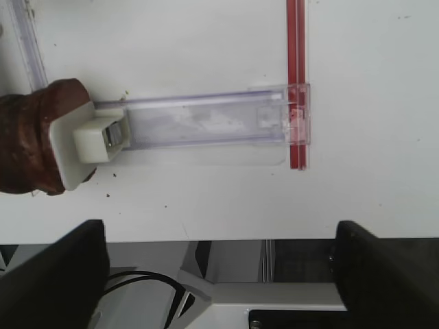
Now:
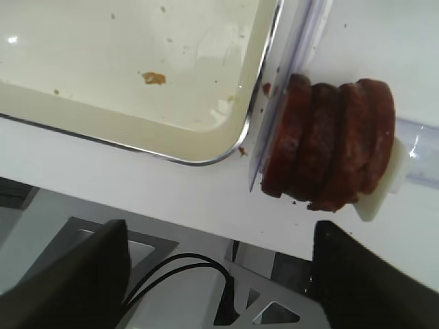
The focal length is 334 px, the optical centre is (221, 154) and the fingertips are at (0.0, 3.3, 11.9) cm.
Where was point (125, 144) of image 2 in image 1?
out of view
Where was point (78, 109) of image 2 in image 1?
out of view
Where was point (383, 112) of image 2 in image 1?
[45, 102]
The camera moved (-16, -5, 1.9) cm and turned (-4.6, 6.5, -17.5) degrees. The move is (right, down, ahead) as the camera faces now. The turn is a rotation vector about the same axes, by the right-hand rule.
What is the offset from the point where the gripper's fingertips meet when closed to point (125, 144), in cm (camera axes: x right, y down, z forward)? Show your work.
In image 1: out of view, so can't triangulate
Estimated depth ≈ 18.5 cm
Right of the camera = (x - centre x) · depth / focal length = (125 - 221) · 18.5 / 334 = -5.3 cm
Down from the camera = (y - centre y) · depth / focal length = (144 - 154) · 18.5 / 334 = -0.6 cm
From the fingertips = (right, down, depth) - fingertips = (-5.3, -0.6, 18.5) - (0.0, 3.3, 11.9) = (-5.3, -3.9, 6.6) cm
Is that point where the fingertips would close? no
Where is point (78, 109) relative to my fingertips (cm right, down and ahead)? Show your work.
In image 1: out of view, so can't triangulate
Estimated depth ≈ 19.9 cm
Right of the camera = (x - centre x) · depth / focal length = (78 - 221) · 19.9 / 334 = -8.5 cm
Down from the camera = (y - centre y) · depth / focal length = (109 - 154) · 19.9 / 334 = -2.7 cm
From the fingertips = (right, down, depth) - fingertips = (-8.5, -2.7, 19.9) - (0.0, 3.3, 11.9) = (-8.5, -6.0, 8.0) cm
Is that point where the fingertips would close? no
